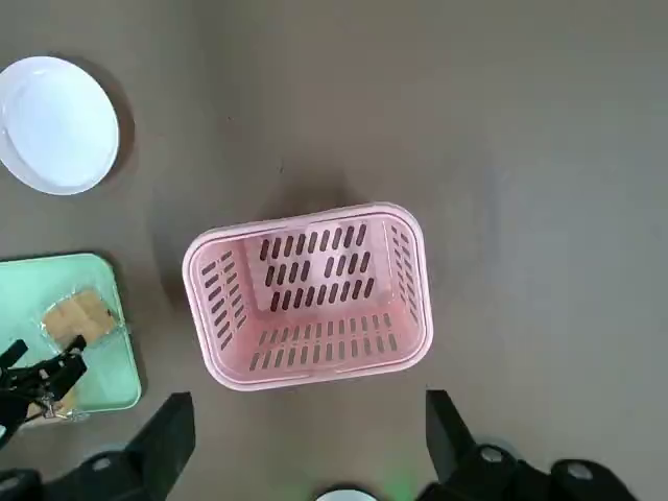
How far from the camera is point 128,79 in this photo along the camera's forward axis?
558mm

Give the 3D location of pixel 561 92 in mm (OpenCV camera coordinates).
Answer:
(307, -218, 545)

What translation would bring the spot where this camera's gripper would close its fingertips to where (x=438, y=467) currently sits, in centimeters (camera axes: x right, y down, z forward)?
(4.0, 1.0, -3.5)

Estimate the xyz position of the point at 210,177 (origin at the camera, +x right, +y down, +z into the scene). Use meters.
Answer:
(-0.182, -0.108, 0.586)

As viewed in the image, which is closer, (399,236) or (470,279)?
(399,236)

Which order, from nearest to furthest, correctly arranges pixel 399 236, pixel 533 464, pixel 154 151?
pixel 399 236 → pixel 154 151 → pixel 533 464

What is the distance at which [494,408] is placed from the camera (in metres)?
0.656

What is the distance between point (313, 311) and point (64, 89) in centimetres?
47.6

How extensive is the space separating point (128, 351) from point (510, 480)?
681 mm

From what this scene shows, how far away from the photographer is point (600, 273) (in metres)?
0.600

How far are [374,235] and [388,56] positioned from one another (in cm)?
24.5

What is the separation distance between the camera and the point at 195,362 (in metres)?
0.654

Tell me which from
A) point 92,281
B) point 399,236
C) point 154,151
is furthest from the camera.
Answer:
point 92,281

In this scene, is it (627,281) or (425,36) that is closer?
(425,36)

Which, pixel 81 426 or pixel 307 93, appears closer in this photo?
pixel 307 93

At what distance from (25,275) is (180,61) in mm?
409

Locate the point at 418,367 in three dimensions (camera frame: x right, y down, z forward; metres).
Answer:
(0.132, 0.185, 0.644)

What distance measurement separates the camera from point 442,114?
0.556m

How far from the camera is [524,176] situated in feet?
1.877

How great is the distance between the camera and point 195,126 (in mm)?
570

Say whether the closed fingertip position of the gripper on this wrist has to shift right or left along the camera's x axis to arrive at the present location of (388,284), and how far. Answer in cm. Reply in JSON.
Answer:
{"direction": "right", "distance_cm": 9.0}

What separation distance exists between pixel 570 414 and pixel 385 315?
1.182 ft

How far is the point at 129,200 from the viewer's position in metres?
0.598

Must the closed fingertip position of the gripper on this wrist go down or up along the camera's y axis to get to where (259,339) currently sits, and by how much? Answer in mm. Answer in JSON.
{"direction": "down", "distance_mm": 72}

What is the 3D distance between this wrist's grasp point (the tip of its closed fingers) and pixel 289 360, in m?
0.383

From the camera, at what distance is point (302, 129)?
0.567m

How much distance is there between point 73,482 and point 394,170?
0.532 metres
